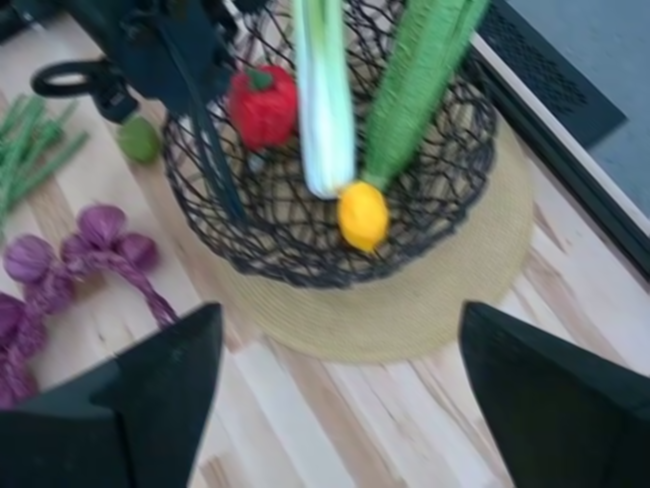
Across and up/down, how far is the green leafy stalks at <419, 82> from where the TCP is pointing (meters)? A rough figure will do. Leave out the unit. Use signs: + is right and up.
0.10, 0.06
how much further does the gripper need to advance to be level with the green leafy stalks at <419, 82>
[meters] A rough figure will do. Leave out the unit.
0.34
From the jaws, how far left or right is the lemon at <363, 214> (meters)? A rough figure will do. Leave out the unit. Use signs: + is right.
0.05
